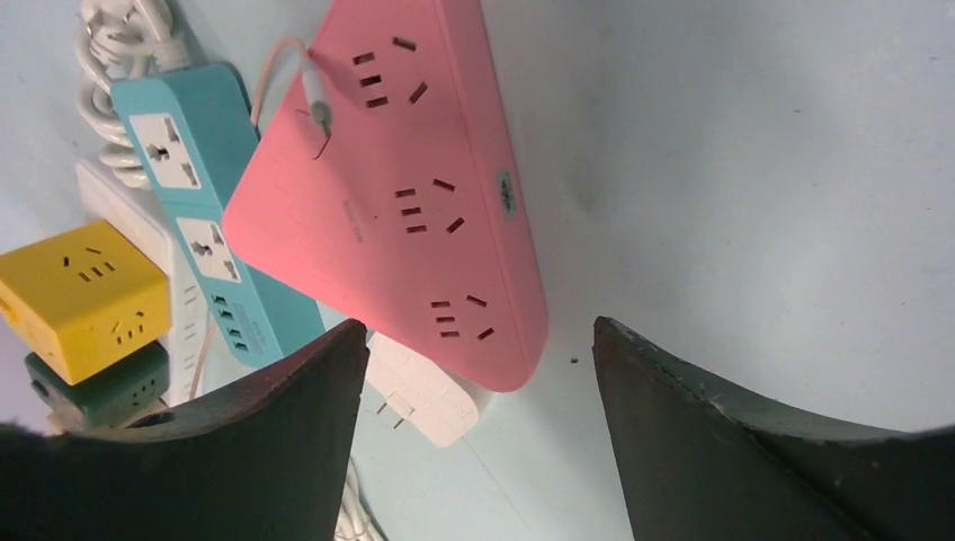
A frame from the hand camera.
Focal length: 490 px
Input: Mirror this picture across its horizontal midline: is the teal power strip at (180, 107) now left or right of centre?
Output: left
Input: Is it true that the teal power strip at (180, 107) is anywhere but the left half of the image?
Output: no
Input: From the camera's view, which side of the gripper, right or left, is opposite the side the white power strip at (117, 203) is on?
Output: right
Input: Would the yellow cube socket at (85, 290) be cut away before the middle if you cropped the photo bit by bit from its left side?
Output: yes
Input: Where should a robot be, left or right of the yellow cube socket at (85, 290), to pull it away from the side edge of the picture it's nearest?
Output: right
